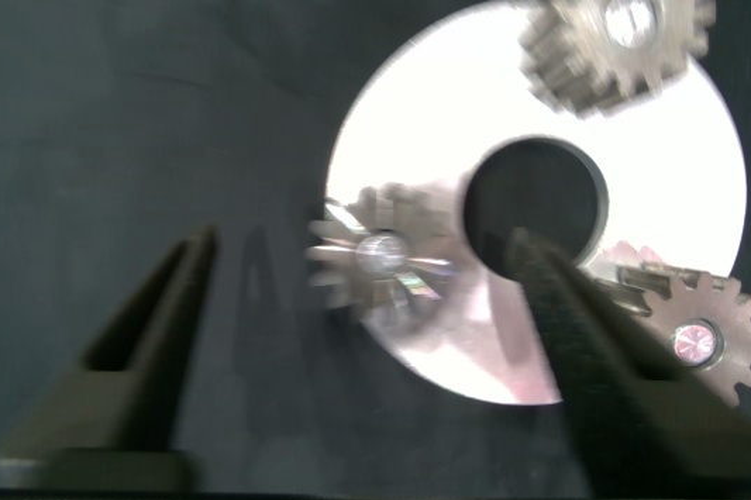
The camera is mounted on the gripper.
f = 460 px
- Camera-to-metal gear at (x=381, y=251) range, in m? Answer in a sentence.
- Measured from the camera, the metal gear at (x=381, y=251) is 0.158 m away.
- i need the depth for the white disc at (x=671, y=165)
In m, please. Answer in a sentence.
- The white disc at (x=671, y=165) lies at roughly 0.156 m from the camera.
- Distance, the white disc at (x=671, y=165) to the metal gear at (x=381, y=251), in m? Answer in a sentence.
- Going straight from the white disc at (x=671, y=165) to the metal gear at (x=381, y=251) covers 0.104 m.
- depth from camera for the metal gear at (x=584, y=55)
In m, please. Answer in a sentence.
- The camera is separated from the metal gear at (x=584, y=55) by 0.127 m.
